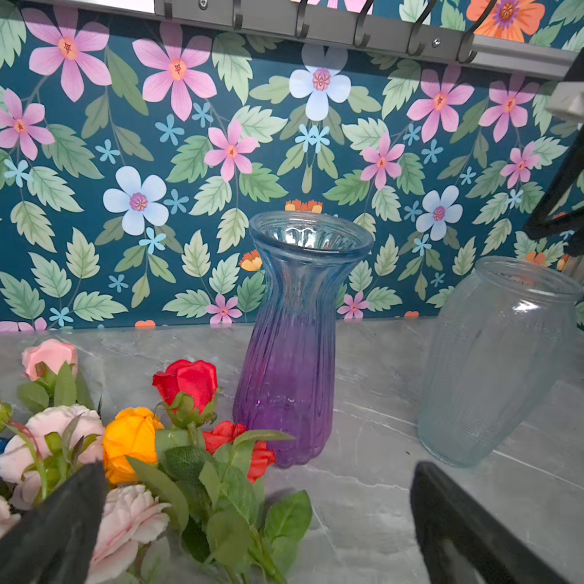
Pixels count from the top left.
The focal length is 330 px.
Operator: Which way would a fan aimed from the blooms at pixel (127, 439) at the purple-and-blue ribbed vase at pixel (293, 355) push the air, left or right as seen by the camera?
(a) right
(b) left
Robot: a
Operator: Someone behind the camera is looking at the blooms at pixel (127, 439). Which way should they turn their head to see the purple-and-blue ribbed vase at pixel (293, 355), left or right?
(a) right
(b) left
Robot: a
